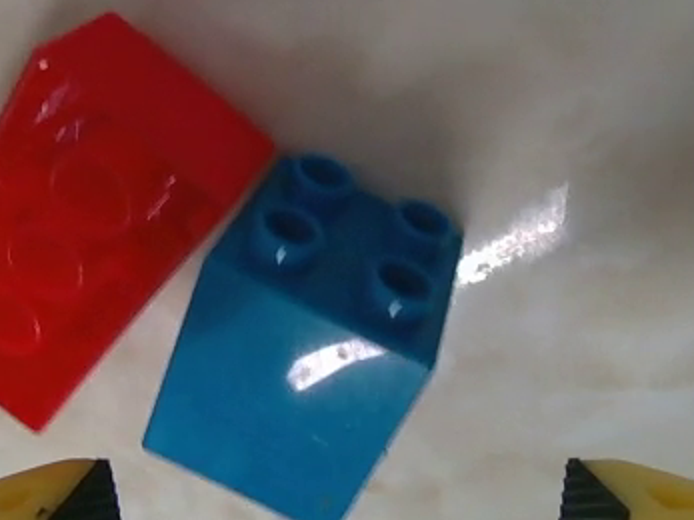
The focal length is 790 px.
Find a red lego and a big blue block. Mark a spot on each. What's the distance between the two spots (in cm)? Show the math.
Red lego: at (111, 163), depth: about 10.3 cm
Big blue block: at (307, 347), depth: about 9.9 cm
Offset across the image: about 3.5 cm
Depth offset = 10.3 - 9.9 = 0.4 cm
Total distance = sqrt(offset across the image^2 + depth offset^2) = sqrt(3.5^2 + 0.4^2) = 3.5 cm
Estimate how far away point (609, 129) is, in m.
0.11
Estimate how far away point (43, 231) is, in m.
0.11
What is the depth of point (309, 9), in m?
0.11
